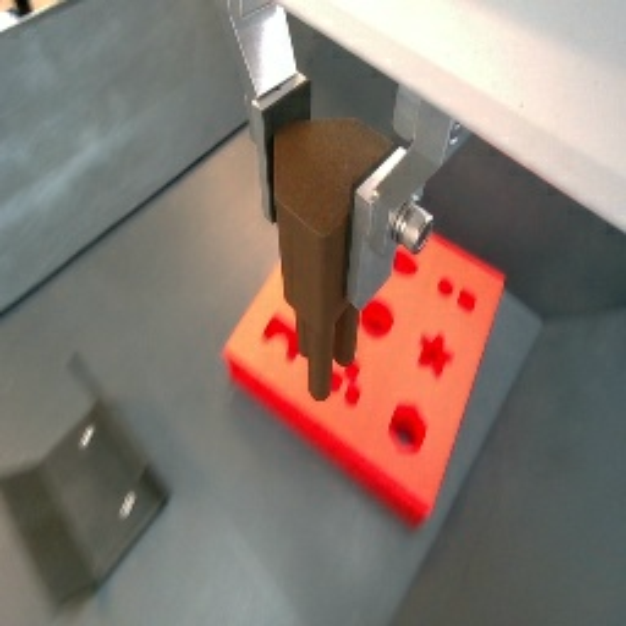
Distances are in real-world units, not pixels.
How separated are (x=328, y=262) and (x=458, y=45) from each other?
0.06 metres

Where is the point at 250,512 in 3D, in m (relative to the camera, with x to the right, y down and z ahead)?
(-0.055, 0.148, 0.376)

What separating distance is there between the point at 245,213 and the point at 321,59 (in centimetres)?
19.5

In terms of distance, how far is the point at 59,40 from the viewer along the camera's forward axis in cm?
48.7

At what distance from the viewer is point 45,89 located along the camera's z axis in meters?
0.48

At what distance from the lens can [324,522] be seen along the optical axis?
1.223 ft

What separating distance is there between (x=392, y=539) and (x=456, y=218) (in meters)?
0.31

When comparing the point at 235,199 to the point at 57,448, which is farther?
the point at 235,199

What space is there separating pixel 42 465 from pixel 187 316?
7.37 inches

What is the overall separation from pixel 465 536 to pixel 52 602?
355 mm

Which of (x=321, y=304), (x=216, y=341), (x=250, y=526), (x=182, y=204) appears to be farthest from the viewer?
(x=182, y=204)

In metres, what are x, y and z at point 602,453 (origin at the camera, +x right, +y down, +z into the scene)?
(0.249, 0.089, 0.318)

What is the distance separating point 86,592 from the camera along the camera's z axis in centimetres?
34.4

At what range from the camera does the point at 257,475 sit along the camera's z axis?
39.1 cm

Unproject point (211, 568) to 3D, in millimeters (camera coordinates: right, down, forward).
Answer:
(-88, 179, 354)

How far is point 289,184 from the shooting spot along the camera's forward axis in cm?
11.9

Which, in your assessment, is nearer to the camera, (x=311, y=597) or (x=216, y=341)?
(x=311, y=597)

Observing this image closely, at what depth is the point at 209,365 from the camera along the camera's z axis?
44.3 centimetres

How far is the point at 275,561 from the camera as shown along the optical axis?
0.36 m

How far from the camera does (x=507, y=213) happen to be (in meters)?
0.45

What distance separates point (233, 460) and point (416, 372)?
0.20 m

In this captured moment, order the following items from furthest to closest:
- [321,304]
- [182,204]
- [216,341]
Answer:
[182,204]
[216,341]
[321,304]
